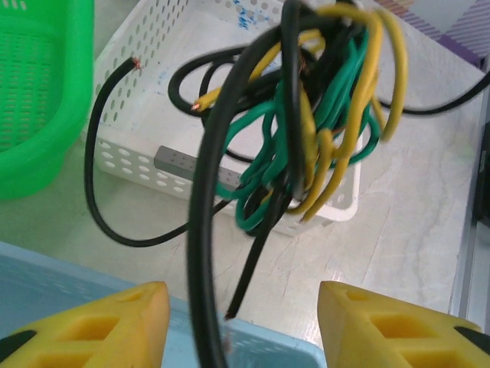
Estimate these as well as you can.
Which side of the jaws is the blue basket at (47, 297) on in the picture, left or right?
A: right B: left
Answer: B: left
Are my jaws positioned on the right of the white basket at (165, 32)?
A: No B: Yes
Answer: B: Yes
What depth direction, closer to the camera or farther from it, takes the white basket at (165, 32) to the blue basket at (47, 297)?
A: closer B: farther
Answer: A: closer
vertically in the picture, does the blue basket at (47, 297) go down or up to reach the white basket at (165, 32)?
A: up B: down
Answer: A: up
